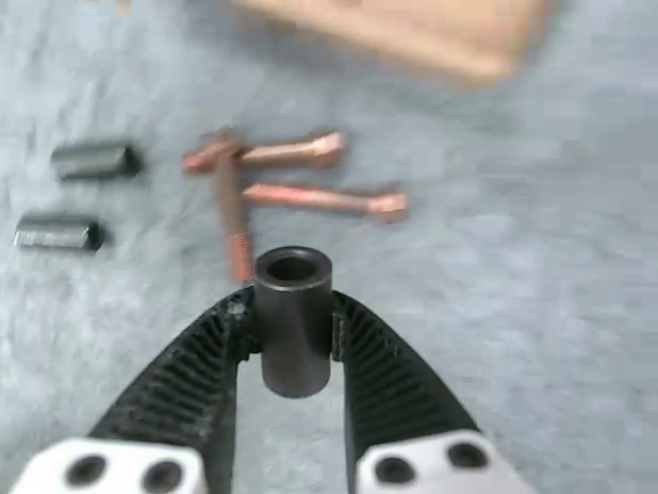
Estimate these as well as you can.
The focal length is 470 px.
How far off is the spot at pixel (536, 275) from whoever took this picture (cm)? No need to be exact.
That's 23 cm.
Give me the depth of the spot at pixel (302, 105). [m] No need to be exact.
0.22 m or so.
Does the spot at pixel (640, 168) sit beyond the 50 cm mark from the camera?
No
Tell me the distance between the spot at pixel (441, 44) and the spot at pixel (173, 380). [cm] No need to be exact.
Around 18 cm.
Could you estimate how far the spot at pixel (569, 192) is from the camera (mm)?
225 mm from the camera.
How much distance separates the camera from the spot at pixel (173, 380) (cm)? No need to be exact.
Roughly 10 cm from the viewpoint.
